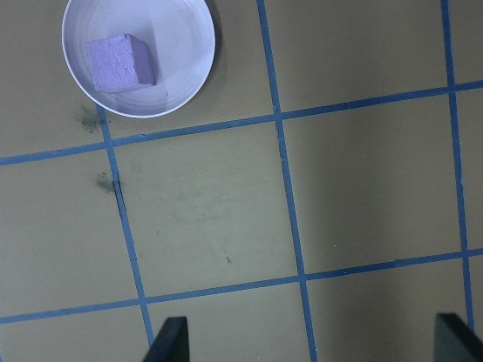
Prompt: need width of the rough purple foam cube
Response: approximately 76 mm

